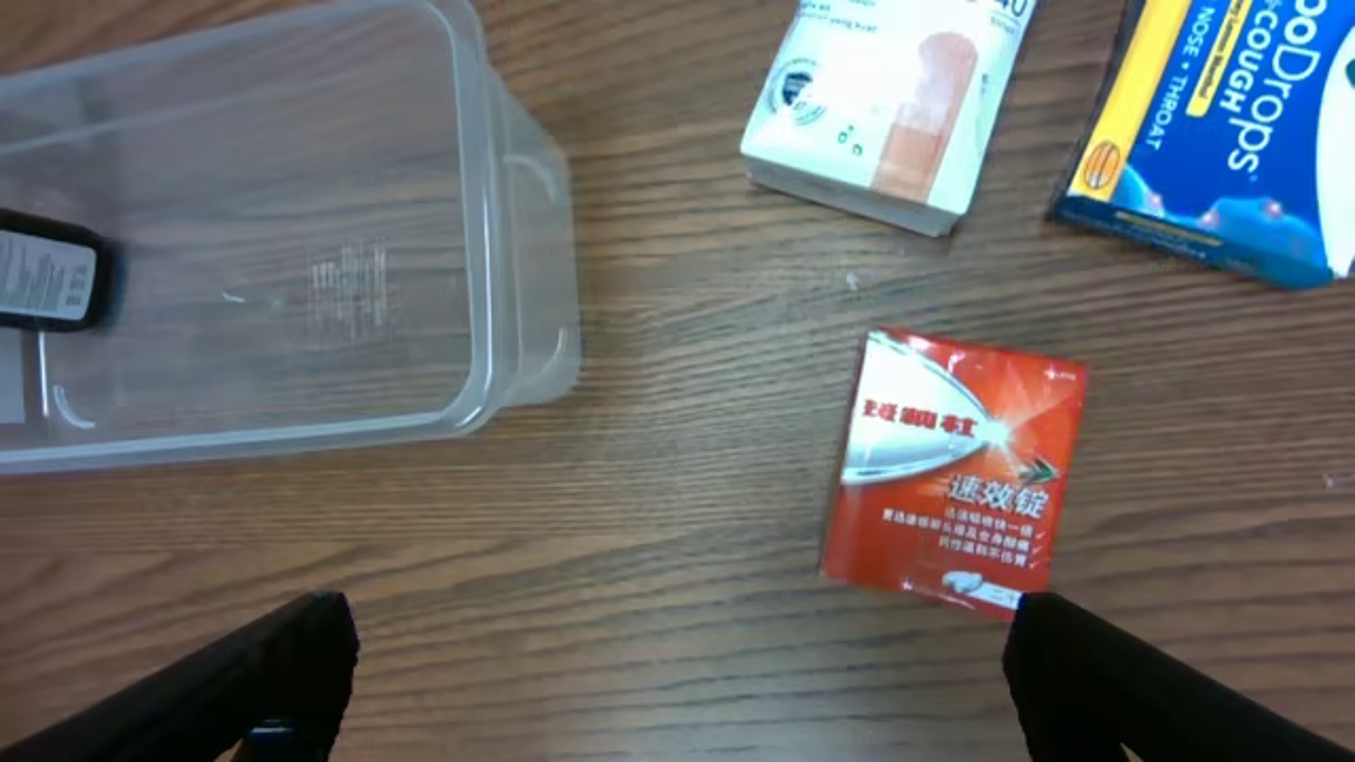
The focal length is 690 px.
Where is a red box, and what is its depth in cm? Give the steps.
Location: (966, 409)
Opposite edges: (929, 595), (979, 346)
Size in pixels = sqrt((979 - 929)**2 + (595 - 346)**2) = 254 px
Real size ~ 8.5 cm
Depth = focal length * real size / size in pixels = 690 * 8.5 / 254 = 23.1 cm
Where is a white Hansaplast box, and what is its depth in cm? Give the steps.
Location: (873, 119)
Opposite edges: (780, 53), (993, 124)
Size in pixels = sqrt((993 - 780)**2 + (124 - 53)**2) = 225 px
Real size ~ 7.4 cm
Depth = focal length * real size / size in pixels = 690 * 7.4 / 225 = 22.7 cm
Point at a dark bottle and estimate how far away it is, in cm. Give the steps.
Location: (53, 252)
Opposite edges: (57, 221), (57, 331)
Size in pixels = 331 - 221 = 110 px
Real size ~ 5.1 cm
Depth = focal length * real size / size in pixels = 690 * 5.1 / 110 = 32.0 cm
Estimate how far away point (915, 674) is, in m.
0.255
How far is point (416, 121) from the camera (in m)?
0.280
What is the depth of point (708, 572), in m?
0.274
